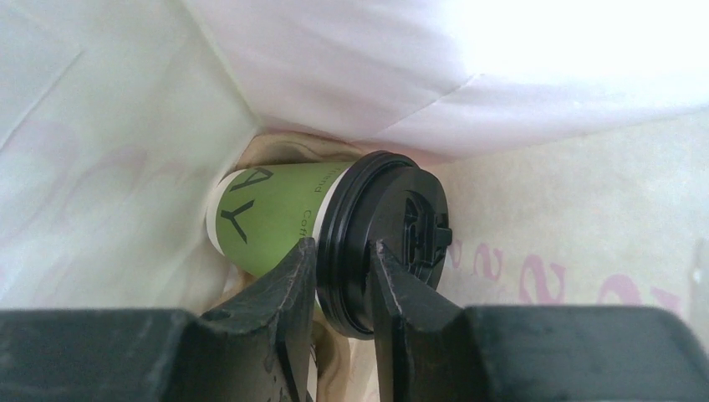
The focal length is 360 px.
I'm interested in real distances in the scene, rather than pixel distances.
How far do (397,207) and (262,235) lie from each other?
65 millimetres

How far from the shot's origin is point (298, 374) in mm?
96

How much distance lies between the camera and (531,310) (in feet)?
0.11

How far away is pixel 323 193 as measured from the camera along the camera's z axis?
0.508ft

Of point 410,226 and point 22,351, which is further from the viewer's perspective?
point 410,226

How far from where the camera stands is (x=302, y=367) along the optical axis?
0.10 m

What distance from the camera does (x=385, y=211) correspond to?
0.15 m

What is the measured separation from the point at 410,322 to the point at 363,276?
0.07 m

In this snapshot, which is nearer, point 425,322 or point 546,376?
point 546,376

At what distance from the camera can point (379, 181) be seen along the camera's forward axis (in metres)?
0.15

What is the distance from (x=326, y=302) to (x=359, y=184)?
48 mm

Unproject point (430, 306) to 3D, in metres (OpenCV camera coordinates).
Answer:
(0.018, 0.023, 0.081)

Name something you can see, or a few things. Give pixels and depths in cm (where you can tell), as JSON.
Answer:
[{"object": "paper bag", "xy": [109, 167]}, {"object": "takeout coffee", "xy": [267, 209], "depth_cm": 17.4}]

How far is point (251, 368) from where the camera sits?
0.170 ft

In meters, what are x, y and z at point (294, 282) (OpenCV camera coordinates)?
(-0.015, 0.021, 0.098)

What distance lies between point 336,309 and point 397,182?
5.7 cm

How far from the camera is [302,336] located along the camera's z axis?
10.3cm
